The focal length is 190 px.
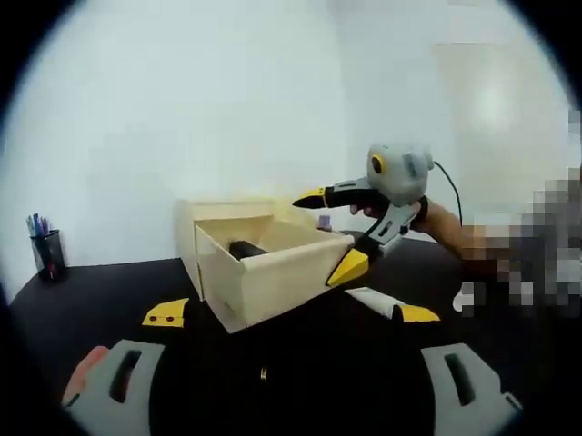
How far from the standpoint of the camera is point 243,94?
47.8 centimetres

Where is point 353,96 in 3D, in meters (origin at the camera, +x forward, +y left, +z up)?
(0.779, -0.284, 0.594)

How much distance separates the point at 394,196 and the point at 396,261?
0.299 metres

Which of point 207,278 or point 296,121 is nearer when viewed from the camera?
point 207,278

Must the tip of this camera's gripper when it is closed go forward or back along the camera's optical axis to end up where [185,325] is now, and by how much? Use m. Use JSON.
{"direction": "back", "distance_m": 0.051}

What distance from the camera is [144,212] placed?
34.9cm

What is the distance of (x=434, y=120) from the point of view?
537 millimetres

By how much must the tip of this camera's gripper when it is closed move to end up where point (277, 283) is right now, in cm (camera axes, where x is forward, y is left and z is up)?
(1.7, 1.1, 0.0)

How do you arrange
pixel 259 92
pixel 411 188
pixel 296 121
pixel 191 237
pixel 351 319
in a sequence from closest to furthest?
pixel 411 188
pixel 351 319
pixel 191 237
pixel 259 92
pixel 296 121

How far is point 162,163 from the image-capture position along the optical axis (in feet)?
1.206

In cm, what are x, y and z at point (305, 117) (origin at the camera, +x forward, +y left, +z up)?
(64.8, -3.7, 37.3)

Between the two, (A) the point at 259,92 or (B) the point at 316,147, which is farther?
(B) the point at 316,147

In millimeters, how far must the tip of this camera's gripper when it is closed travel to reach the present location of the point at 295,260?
28

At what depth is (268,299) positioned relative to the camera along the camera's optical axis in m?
0.139

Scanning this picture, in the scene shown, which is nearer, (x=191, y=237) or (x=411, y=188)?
(x=411, y=188)

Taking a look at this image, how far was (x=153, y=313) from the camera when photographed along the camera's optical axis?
0.241ft

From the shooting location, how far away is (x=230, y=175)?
0.492 meters

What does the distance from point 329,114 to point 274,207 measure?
62.9 cm

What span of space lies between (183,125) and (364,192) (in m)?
0.445

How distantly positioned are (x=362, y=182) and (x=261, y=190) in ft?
1.149

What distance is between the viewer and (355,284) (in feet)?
1.043

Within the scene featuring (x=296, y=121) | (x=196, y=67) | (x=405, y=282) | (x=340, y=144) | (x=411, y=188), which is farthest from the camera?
(x=340, y=144)

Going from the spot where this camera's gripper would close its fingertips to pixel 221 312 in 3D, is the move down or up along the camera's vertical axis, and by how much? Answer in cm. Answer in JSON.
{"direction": "down", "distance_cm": 5.2}

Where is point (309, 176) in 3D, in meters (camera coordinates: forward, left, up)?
(0.690, -0.052, 0.150)

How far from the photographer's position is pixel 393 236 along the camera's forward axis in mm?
188

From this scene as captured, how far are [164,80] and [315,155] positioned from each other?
1.906ft

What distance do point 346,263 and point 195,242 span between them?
188 mm
